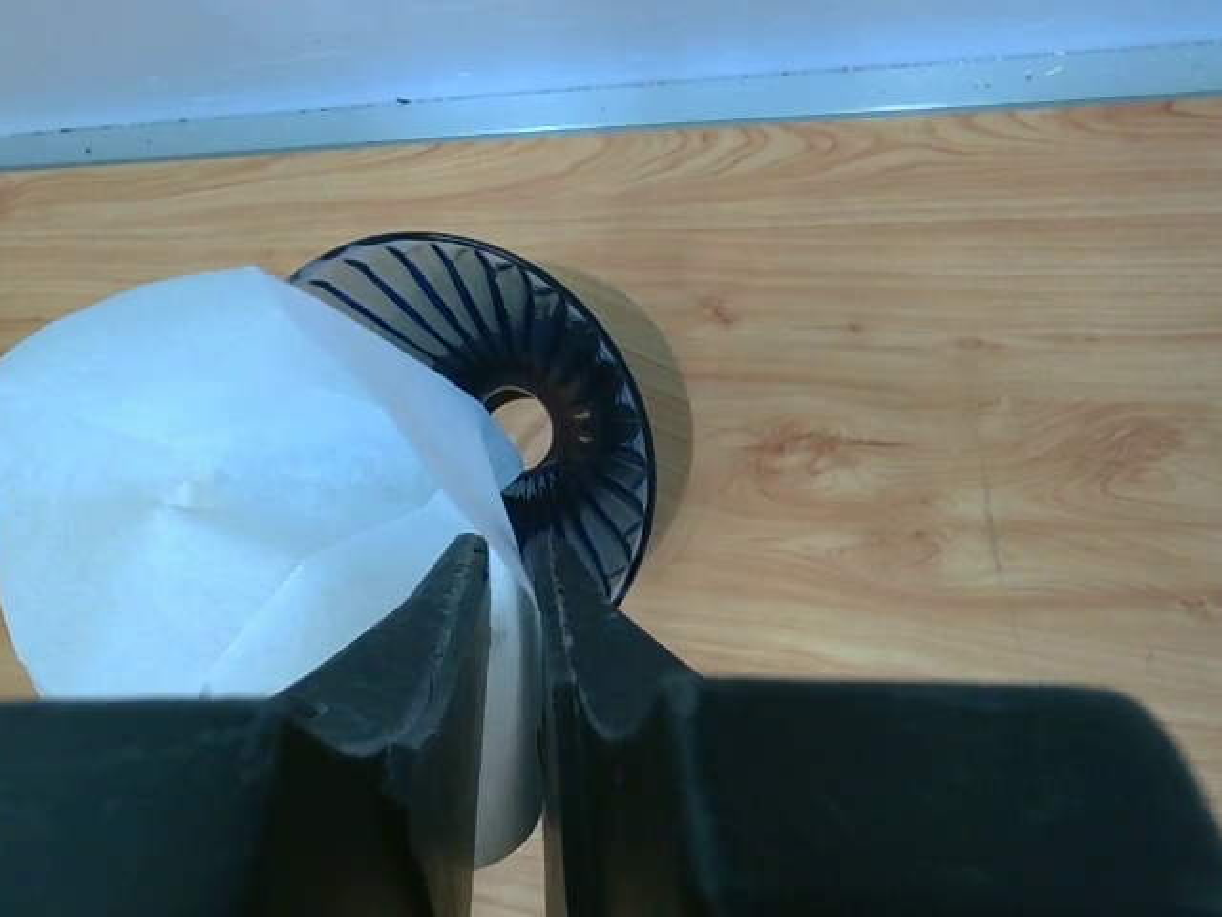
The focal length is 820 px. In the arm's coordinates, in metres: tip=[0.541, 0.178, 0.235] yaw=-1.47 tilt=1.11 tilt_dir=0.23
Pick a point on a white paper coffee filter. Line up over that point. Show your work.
White paper coffee filter: pixel (241, 469)
Going straight down, the gripper lands at: (630, 599)
Offset right in the image ≈ -0.040 m
Offset up in the image ≈ 0.015 m
Image right, in the arm's axes = (cos(yaw), sin(yaw)) = (cos(-1.47), sin(-1.47)) = (0.101, -0.995)
Image up, in the arm's axes = (-sin(yaw), cos(yaw)) = (0.995, 0.101)
Move = offset right × image right + offset up × image up = -0.040 × (0.101, -0.995) + 0.015 × (0.995, 0.101) = (0.011, 0.041) m
New position = tip + move = (0.541, 0.178) + (0.011, 0.041) = (0.552, 0.219) m
Distance to move = √(0.011² + 0.041²) = 0.042 m
Lined up before the move (within 0.02 m)? 0.042 ≥ 0.02, so no
